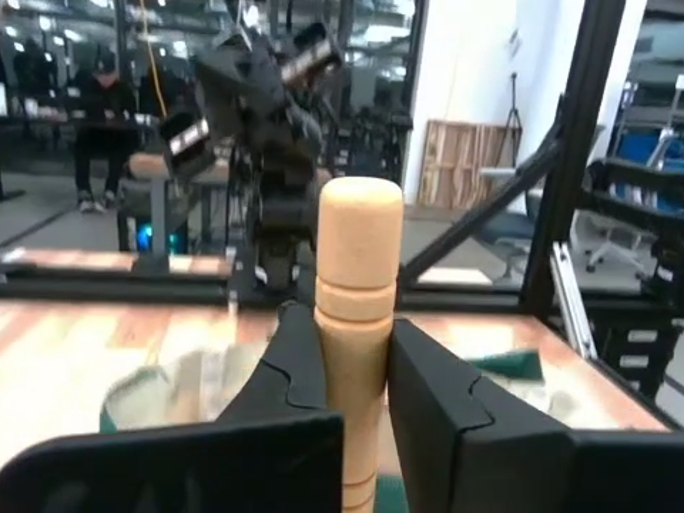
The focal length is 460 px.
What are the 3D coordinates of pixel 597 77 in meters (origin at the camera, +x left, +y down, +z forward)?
(-0.309, -0.216, 0.558)

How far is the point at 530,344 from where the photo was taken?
0.567m

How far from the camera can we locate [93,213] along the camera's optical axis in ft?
12.467

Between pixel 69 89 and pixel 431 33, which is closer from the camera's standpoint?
pixel 69 89

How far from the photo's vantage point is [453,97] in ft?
15.018

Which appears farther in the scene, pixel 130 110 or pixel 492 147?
pixel 492 147

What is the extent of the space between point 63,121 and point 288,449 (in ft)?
14.235

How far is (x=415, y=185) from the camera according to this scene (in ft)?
15.998

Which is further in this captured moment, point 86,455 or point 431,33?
point 431,33

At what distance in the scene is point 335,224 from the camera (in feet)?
0.290

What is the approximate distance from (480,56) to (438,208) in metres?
1.520

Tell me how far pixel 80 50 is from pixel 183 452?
4717 millimetres

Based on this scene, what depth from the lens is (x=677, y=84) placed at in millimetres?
4126

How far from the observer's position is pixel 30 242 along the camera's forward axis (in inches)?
118.73

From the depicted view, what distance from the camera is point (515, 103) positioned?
4511mm

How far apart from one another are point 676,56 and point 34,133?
5718 mm

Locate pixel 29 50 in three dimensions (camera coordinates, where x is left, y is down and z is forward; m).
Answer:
(2.577, -1.697, 3.746)

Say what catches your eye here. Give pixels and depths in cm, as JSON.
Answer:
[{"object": "wooden-handled trowel", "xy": [355, 308], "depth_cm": 9.1}]
